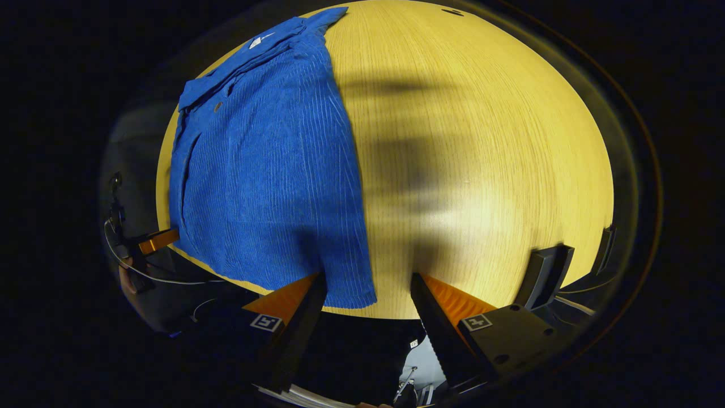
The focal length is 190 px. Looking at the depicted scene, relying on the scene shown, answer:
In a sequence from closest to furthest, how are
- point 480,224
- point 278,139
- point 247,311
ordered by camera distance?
point 247,311
point 480,224
point 278,139

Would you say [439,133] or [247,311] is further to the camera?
[439,133]

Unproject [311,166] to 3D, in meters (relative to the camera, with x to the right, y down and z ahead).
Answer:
(-0.040, -0.036, 0.132)

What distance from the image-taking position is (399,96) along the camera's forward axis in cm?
12.2

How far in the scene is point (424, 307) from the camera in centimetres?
9.7

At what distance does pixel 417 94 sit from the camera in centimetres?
11.9

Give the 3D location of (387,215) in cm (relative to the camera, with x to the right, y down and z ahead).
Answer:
(1.7, 0.6, 13.2)

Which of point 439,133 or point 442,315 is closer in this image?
point 442,315

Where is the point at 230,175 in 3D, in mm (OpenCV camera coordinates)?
(-146, -41, 155)

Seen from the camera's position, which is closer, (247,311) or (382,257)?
(247,311)

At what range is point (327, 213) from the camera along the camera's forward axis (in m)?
0.134

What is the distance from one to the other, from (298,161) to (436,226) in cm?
12.2

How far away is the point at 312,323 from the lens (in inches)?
3.58

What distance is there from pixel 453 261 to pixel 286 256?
14.1cm

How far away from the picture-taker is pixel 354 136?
0.438ft

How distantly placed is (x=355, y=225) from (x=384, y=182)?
0.042 metres

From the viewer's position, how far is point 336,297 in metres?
0.137

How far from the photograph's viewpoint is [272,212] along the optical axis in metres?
0.146

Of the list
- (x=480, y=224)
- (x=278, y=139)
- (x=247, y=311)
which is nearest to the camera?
(x=247, y=311)

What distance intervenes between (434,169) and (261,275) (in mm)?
198

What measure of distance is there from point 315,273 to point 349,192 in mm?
79

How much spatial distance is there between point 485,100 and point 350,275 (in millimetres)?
207

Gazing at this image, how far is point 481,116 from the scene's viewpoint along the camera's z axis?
4.22 inches
